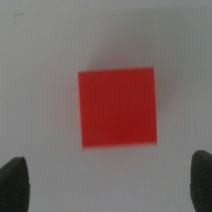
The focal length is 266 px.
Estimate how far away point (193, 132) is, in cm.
23.1
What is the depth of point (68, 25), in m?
0.224
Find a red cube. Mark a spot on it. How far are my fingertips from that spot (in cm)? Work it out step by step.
Where the fingertips would meet: pixel (112, 175), depth ≈ 11.9 cm
Red cube: pixel (118, 107), depth ≈ 17.0 cm
Ahead = object depth - fingertip depth = 17.0 - 11.9 = 5.1 cm
Right of the fingertips ≈ 0.5 cm
Down from the fingertips ≈ -3.0 cm
Total distance = √(ahead² + right² + down²) = √(5.1² + 0.5² + (-3.0)²) = 5.9 cm
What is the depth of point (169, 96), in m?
0.229
